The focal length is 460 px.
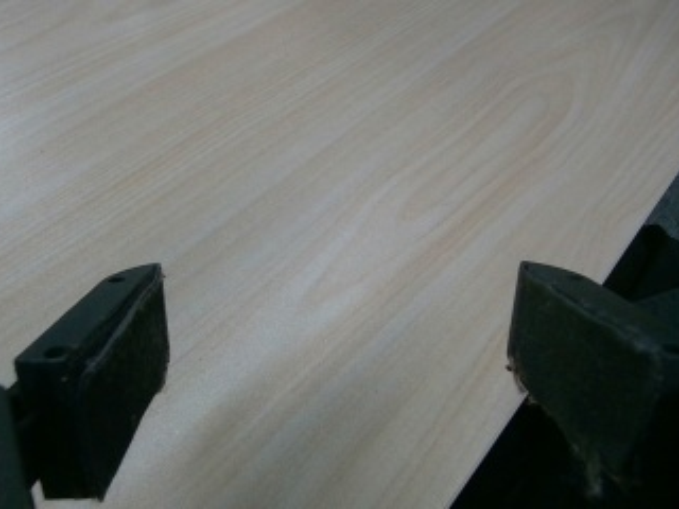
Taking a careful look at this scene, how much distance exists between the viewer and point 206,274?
149 millimetres

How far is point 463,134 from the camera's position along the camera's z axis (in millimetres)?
207

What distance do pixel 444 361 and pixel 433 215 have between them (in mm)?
58

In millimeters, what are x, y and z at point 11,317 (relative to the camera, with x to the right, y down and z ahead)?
(-99, 19, 131)

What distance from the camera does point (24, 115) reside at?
177 mm

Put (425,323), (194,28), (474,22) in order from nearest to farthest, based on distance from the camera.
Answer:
1. (425,323)
2. (194,28)
3. (474,22)

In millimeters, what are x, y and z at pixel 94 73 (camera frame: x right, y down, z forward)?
(-110, -82, 197)

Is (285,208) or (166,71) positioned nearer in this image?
(285,208)

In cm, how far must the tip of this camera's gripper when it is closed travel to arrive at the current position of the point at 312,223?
5.9

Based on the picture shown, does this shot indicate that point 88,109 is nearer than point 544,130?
Yes

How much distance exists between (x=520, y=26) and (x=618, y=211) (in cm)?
13.6

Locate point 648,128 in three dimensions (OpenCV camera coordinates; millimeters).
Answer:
(146, -60, 229)

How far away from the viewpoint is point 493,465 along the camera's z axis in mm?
151

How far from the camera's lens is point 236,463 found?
0.391 feet

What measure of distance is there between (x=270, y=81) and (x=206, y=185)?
0.070m

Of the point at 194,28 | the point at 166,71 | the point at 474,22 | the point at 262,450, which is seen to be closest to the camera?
the point at 262,450

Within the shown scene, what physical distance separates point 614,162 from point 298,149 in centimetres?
13.9

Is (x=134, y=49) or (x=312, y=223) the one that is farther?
(x=134, y=49)

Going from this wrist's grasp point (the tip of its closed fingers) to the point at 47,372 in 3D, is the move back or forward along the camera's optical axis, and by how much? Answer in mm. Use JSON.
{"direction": "back", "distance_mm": 57}

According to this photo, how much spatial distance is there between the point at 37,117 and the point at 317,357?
0.151 metres

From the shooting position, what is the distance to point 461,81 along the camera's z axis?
0.754 ft

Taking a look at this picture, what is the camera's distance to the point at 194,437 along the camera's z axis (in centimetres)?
12.1

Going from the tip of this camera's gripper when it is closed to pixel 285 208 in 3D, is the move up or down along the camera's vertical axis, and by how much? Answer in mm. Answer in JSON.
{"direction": "up", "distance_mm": 23}

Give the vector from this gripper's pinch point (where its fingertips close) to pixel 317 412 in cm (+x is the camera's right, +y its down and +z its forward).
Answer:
(-0.8, 3.8, 1.7)

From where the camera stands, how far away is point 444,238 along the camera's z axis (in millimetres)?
173

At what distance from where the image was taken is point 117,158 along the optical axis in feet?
0.563

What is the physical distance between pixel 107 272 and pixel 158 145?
6.0 cm
